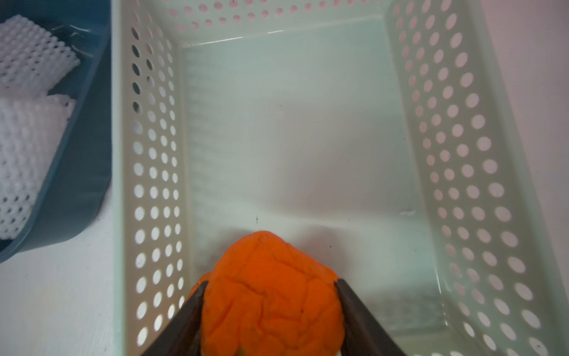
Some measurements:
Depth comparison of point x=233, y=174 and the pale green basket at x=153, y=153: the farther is point x=233, y=174.
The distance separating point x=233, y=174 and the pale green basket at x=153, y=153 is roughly 7 cm.
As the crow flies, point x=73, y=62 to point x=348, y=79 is 31 cm.
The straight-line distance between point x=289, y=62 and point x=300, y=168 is 11 cm.
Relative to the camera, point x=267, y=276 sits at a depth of 7 cm.
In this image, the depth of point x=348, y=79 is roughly 21 cm.
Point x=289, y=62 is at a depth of 22 cm.
